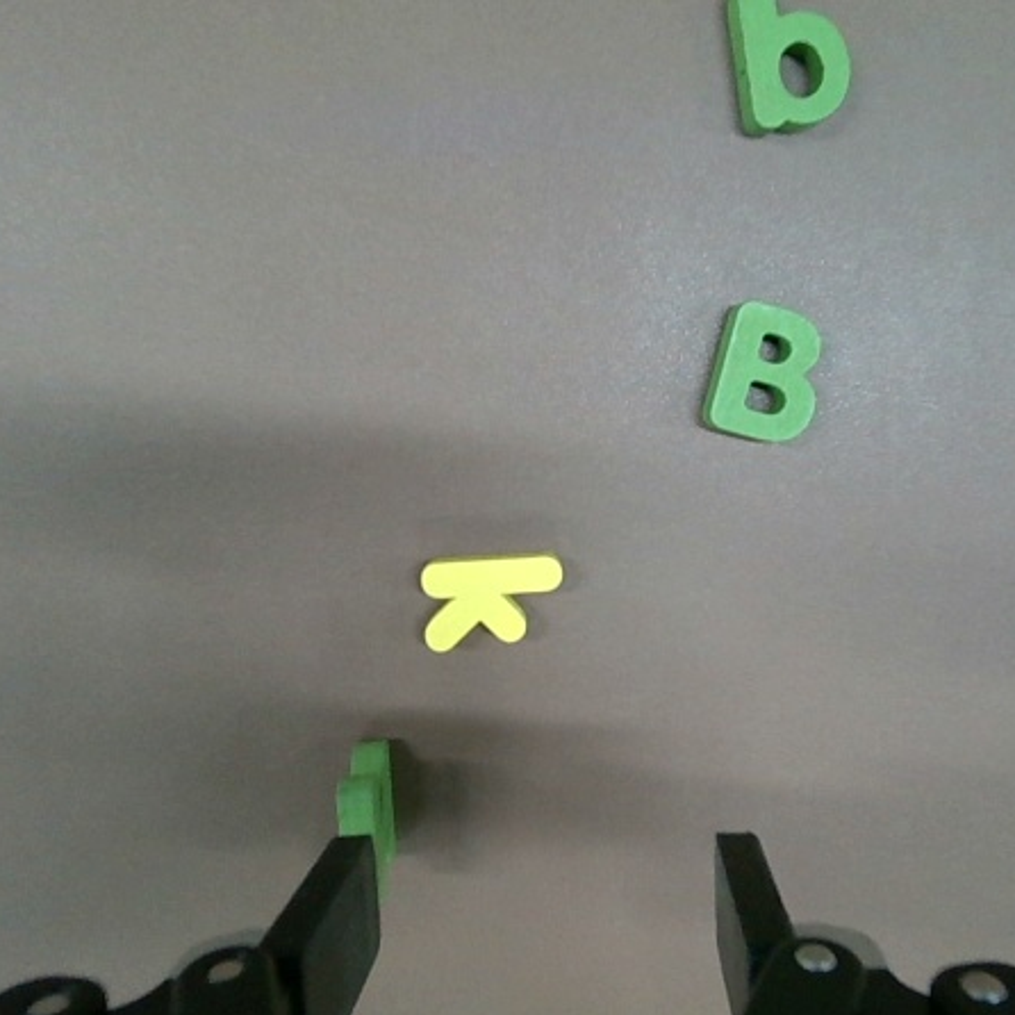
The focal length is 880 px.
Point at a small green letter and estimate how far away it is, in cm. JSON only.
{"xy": [768, 35], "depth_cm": 19.6}
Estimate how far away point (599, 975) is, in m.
0.239
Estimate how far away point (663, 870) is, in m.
0.236
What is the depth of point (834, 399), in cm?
21.9
